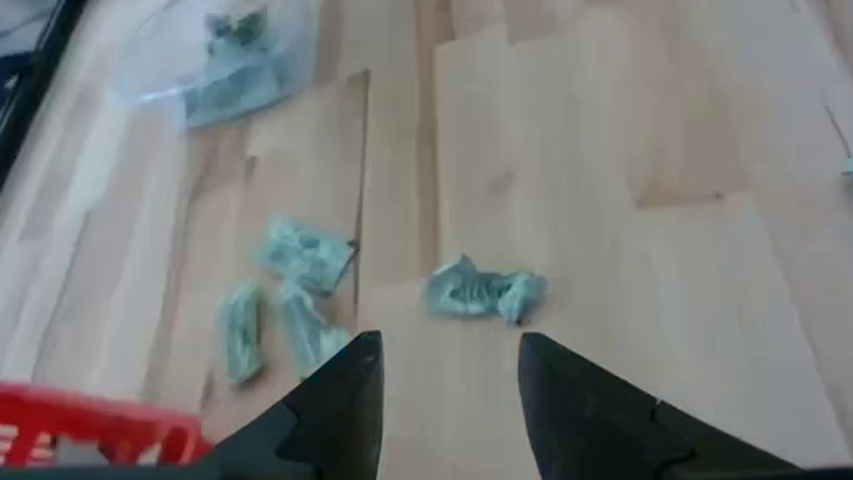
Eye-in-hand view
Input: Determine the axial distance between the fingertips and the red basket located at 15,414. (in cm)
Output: 12.3
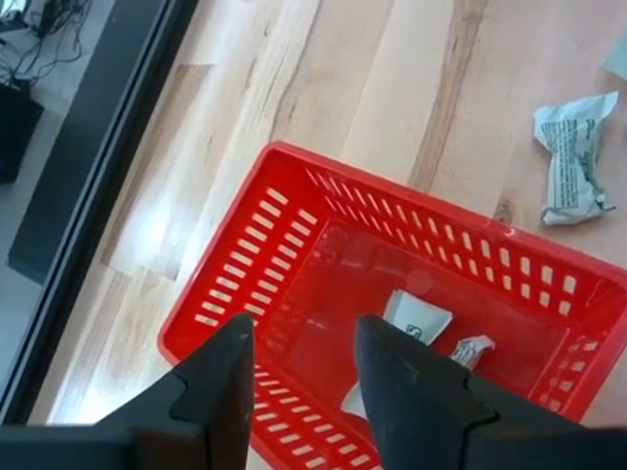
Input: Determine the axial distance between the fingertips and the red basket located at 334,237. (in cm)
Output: 12.9
